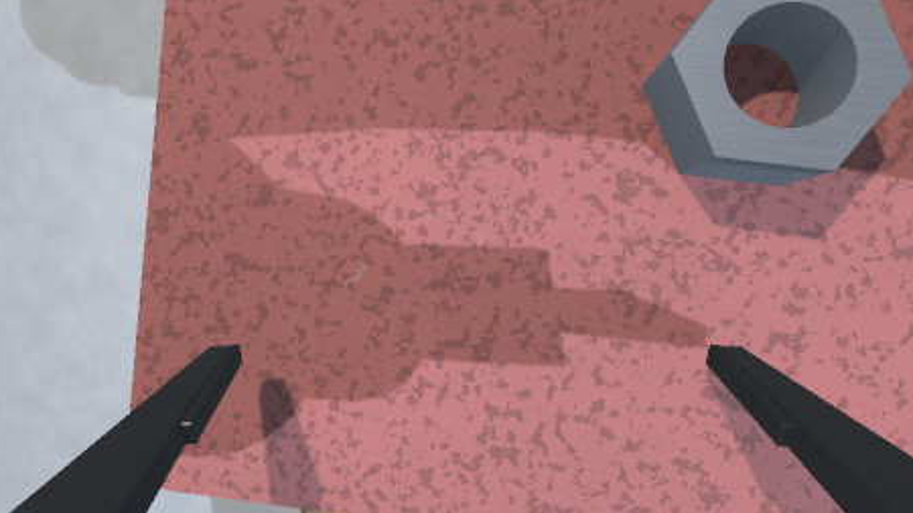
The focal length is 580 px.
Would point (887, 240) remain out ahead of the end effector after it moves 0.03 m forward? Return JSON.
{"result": false}

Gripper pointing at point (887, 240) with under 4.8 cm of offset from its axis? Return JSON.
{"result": false}

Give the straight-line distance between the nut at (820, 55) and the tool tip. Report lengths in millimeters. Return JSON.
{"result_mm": 96}

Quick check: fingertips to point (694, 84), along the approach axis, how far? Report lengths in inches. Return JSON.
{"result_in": 0.3}

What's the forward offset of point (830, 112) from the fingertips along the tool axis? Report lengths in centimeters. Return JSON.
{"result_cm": 0.6}

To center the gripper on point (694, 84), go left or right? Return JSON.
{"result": "right"}

